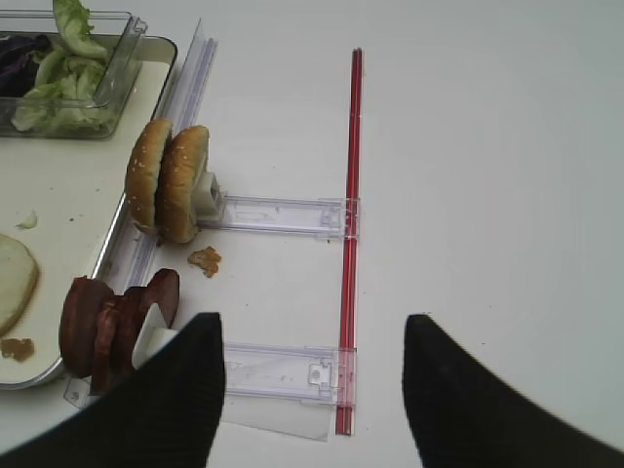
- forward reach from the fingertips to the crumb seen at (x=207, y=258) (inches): 9.5
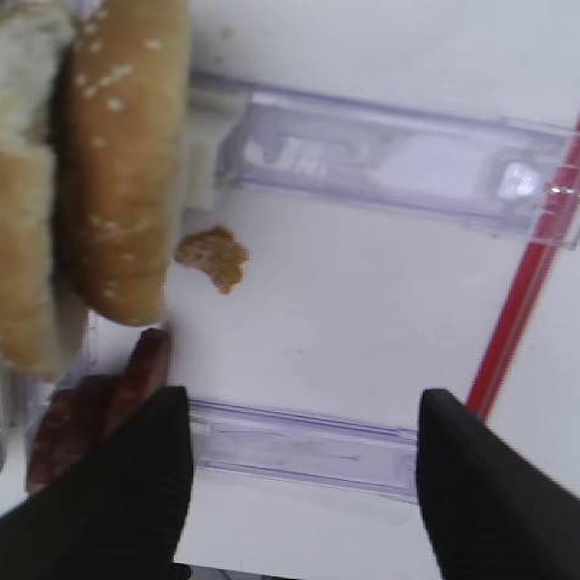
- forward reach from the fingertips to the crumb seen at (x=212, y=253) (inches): 4.0
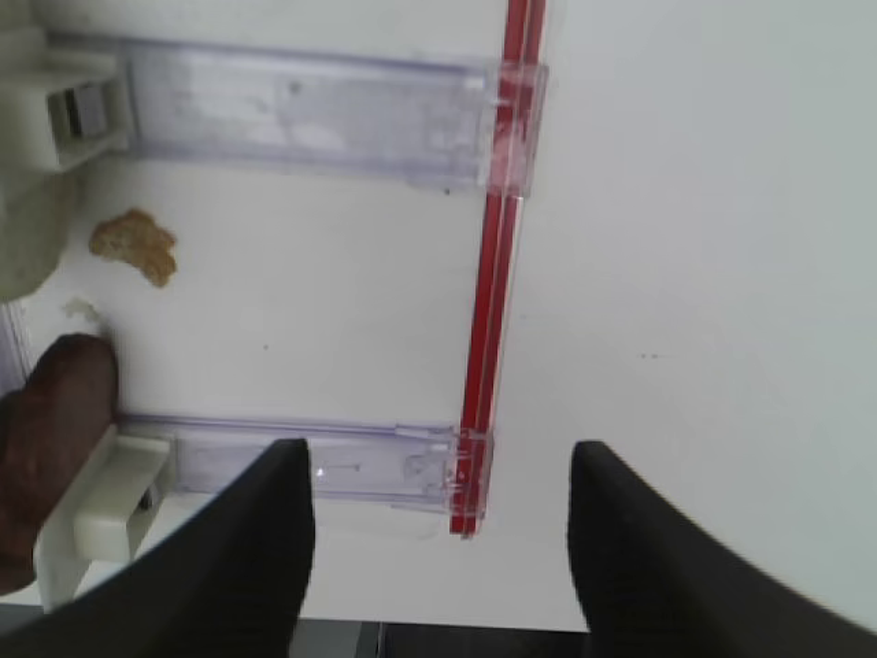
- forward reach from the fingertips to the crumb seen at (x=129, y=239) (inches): 4.2
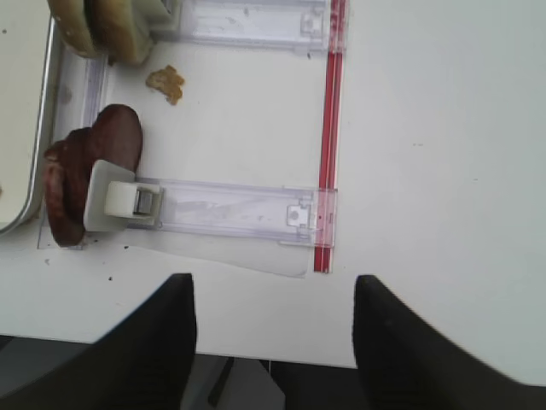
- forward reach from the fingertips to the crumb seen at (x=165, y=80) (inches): 7.7
